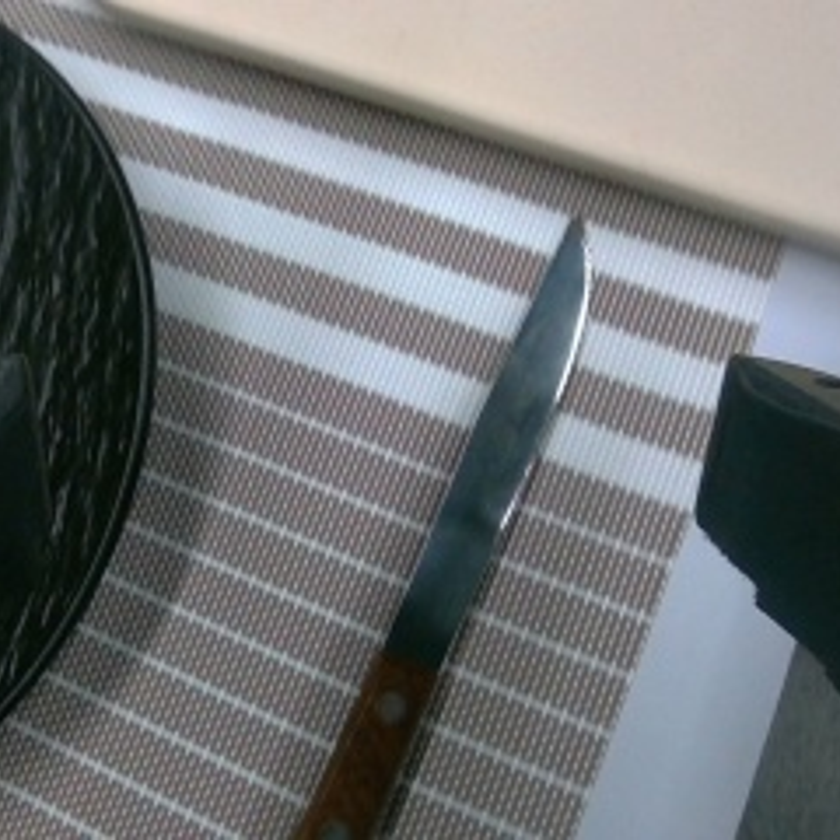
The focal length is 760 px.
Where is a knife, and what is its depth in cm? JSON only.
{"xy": [488, 491], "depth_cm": 16.7}
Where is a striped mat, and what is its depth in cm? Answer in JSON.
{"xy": [278, 579], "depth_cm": 17.2}
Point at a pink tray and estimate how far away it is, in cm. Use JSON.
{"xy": [701, 106], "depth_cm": 17.7}
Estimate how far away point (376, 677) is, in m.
0.162
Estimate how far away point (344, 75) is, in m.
0.184
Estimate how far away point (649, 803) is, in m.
0.157
